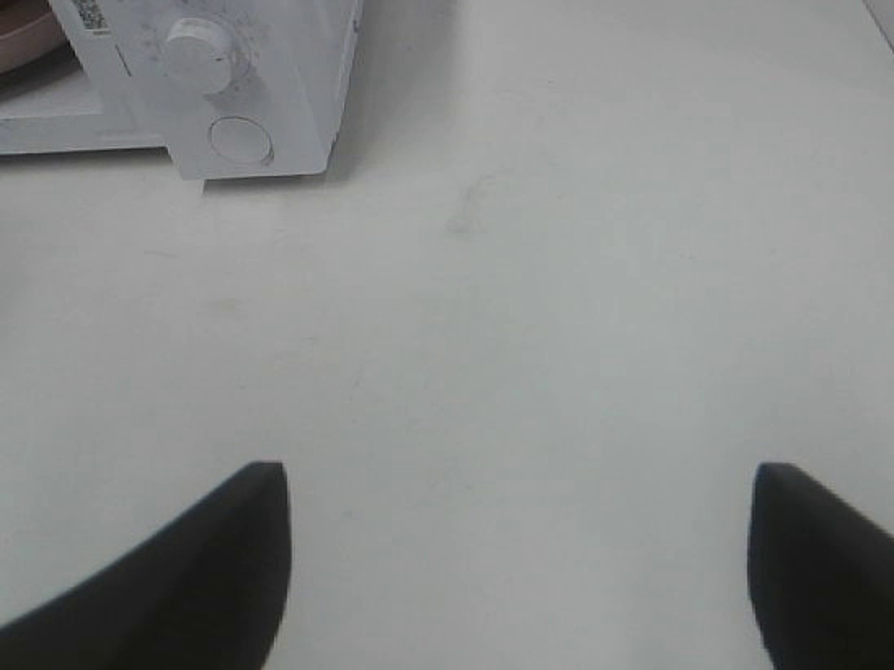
### For the round white knob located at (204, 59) to be deleted by the crop, which half of the frame should be trimmed off, left or right?
Left.

### Which direction, right or left, do you sweep the round white knob to get it closer to the gripper, as the camera sees it?
Right.

